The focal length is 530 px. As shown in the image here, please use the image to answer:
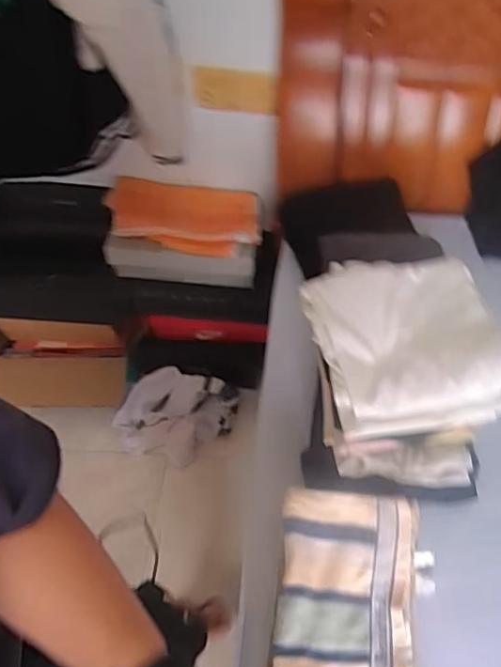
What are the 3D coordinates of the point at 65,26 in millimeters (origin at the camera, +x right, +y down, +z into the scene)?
(-295, -499, 928)

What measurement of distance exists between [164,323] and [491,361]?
101.9cm

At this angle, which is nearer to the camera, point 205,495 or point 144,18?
point 144,18

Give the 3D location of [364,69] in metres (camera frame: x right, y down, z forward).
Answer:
(0.208, -0.476, 0.945)

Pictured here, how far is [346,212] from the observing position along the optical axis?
1.06 m

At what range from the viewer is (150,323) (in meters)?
1.46

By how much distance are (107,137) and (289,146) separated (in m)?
0.38

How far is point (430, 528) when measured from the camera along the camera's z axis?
0.73m

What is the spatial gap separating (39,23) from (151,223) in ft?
1.54

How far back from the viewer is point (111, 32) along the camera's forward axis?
858 millimetres

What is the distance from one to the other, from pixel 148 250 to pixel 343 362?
697 millimetres

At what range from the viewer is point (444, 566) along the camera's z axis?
2.305ft

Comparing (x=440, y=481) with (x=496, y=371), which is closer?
(x=496, y=371)

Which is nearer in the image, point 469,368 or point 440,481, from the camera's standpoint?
point 469,368

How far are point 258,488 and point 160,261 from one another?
59.7 cm

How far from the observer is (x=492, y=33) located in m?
0.88

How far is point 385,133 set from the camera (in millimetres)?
1090

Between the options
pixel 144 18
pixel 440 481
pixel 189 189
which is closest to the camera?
pixel 440 481

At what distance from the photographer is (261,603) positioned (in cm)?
112.9

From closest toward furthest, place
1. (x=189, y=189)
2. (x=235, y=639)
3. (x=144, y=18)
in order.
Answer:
(x=144, y=18) < (x=235, y=639) < (x=189, y=189)

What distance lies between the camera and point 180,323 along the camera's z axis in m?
1.46

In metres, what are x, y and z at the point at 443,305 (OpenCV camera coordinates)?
(0.274, -0.039, 0.717)

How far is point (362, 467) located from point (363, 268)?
28.9cm
